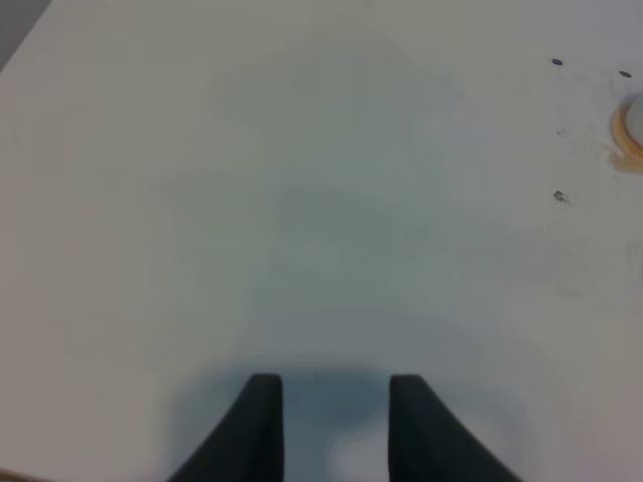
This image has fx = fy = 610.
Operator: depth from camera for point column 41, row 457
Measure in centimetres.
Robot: 30.5 centimetres
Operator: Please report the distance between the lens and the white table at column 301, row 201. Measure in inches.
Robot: 15.7 inches
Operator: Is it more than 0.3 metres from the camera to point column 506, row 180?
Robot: yes
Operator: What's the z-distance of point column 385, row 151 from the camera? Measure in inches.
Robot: 16.8 inches
